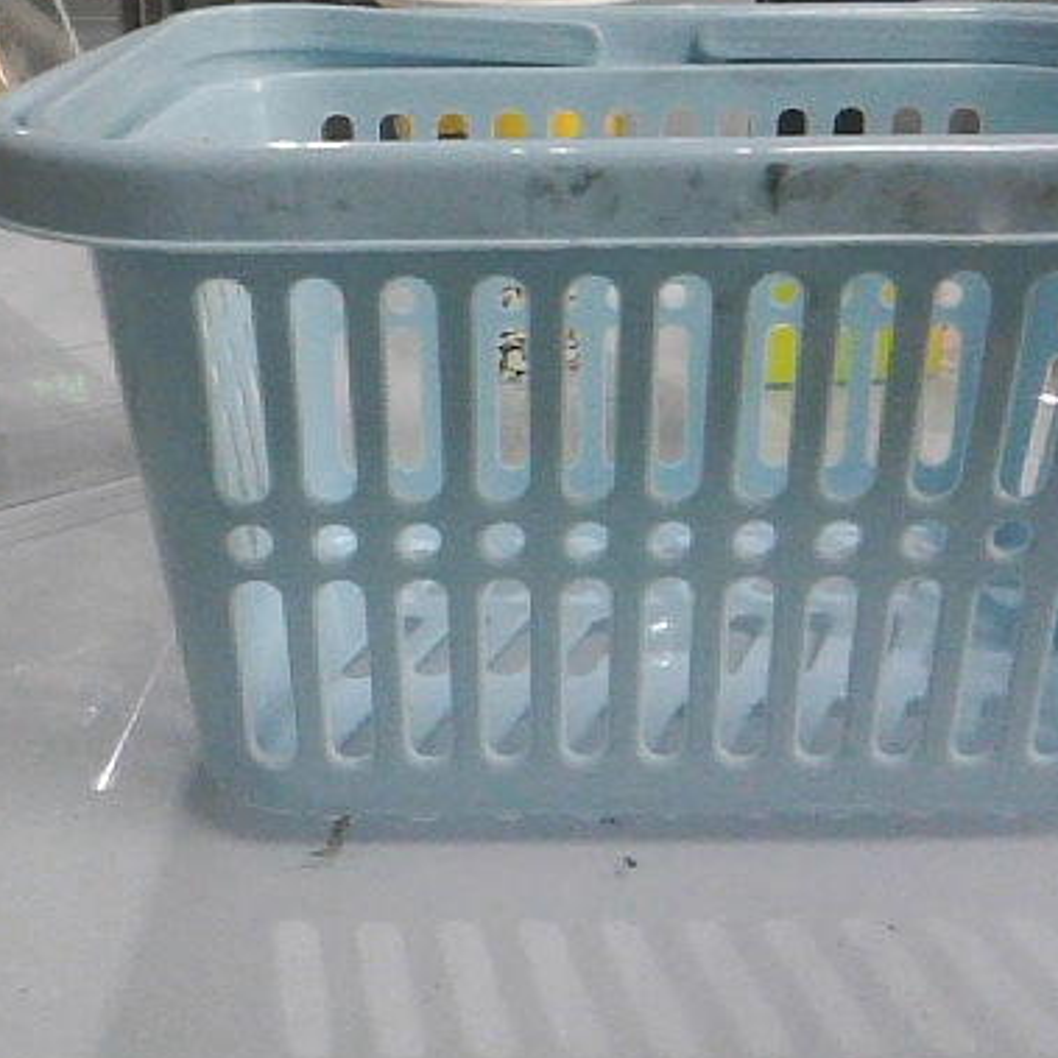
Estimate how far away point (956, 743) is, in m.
0.340
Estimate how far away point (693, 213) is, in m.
0.255
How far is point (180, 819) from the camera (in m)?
0.363
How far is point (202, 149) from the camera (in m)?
0.252
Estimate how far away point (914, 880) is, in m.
0.341
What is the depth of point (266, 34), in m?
0.449
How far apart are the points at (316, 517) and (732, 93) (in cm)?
23.3
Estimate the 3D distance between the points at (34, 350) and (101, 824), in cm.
40.1
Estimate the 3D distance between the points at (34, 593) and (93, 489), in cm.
7.9
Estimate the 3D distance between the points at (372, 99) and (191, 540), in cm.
20.2
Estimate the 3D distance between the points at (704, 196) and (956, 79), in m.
0.244
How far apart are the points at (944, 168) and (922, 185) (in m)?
0.005
